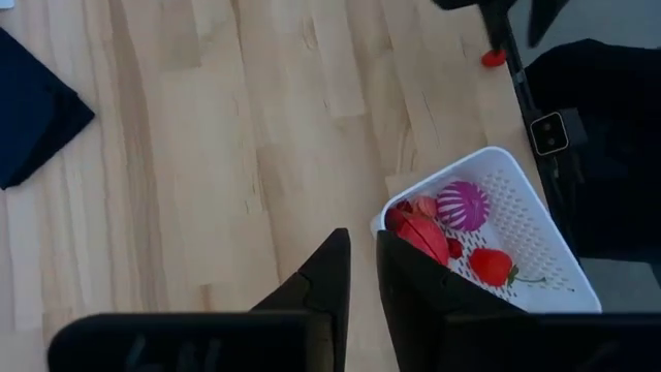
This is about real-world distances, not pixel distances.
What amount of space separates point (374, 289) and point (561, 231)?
24.4 cm

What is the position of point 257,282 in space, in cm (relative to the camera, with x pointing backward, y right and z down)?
(-35.5, -8.0, 9.9)

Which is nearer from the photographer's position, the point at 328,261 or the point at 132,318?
the point at 132,318

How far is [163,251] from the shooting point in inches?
13.72

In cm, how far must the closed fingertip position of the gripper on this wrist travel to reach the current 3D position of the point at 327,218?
26.7

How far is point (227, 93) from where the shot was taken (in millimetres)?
386

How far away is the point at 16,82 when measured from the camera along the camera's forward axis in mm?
345

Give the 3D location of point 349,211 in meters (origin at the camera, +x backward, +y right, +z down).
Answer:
(-0.380, 0.019, 0.025)

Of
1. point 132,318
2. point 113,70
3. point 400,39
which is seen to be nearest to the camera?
point 132,318

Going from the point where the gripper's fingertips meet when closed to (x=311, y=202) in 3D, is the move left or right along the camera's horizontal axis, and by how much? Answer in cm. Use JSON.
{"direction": "left", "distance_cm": 3.4}

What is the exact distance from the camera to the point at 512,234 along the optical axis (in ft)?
1.21

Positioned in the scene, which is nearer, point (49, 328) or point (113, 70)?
point (49, 328)

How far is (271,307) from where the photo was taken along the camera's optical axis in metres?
0.06

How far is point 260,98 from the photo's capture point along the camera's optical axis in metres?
0.39

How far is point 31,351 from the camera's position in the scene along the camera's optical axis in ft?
1.04

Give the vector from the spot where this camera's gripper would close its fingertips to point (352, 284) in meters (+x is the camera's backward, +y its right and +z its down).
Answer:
(-0.257, 0.012, 0.086)

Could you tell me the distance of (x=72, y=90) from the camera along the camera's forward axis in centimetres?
35.3

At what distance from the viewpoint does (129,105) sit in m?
0.37

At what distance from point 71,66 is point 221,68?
0.533 ft

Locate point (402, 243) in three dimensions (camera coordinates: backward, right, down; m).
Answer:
(-0.095, 0.020, 0.015)

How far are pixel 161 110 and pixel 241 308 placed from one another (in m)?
0.24

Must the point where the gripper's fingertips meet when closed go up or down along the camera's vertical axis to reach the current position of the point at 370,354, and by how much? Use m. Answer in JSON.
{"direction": "down", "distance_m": 0.159}

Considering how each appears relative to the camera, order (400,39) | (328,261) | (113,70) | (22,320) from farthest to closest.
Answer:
(400,39)
(113,70)
(22,320)
(328,261)

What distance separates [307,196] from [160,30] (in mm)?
261

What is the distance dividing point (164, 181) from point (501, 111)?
0.41 meters

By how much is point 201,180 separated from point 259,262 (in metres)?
0.11
